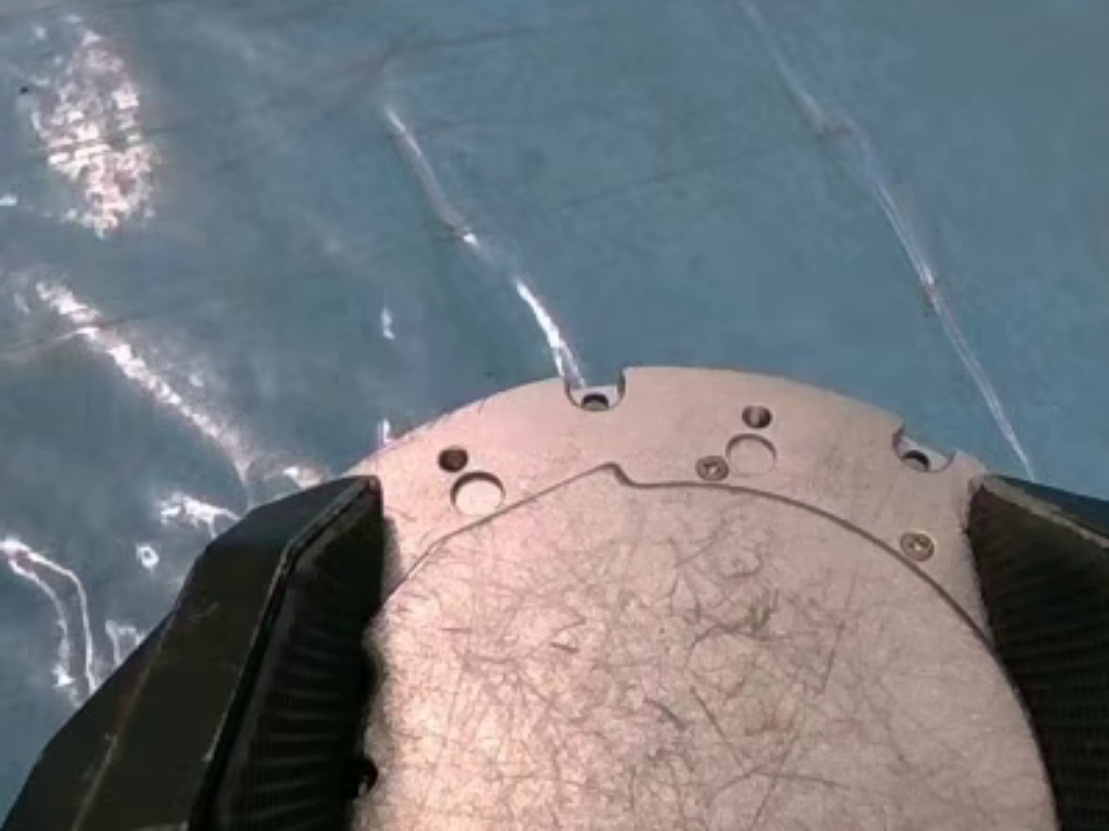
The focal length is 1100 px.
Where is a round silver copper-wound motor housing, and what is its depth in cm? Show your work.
Pixel: (707, 807)
Edge pixels: (368, 721), (1024, 721)
Size in pixels = 1024 − 368 = 656 px
Actual size ≈ 5.1 cm
Distance from the camera = focal length × actual size ÷ size in pixels = 1100 × 5.1 ÷ 656 = 8.6 cm
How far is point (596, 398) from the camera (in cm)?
10.9
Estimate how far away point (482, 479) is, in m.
0.102
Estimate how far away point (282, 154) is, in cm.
16.8
